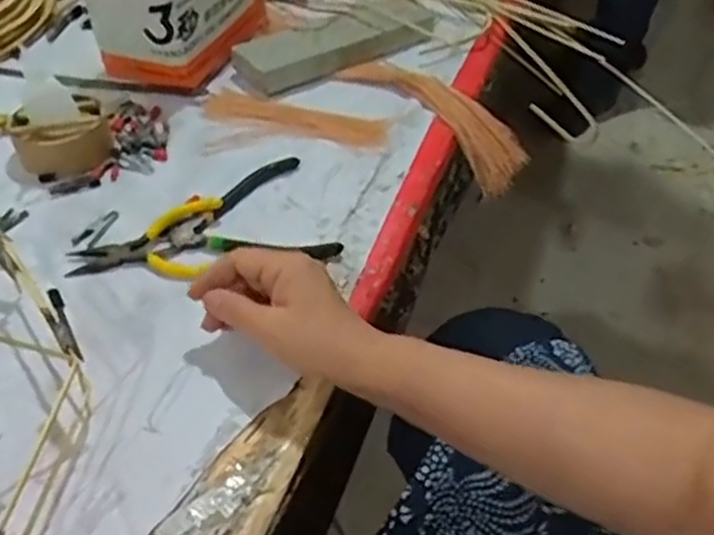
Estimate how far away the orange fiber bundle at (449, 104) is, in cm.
71.8
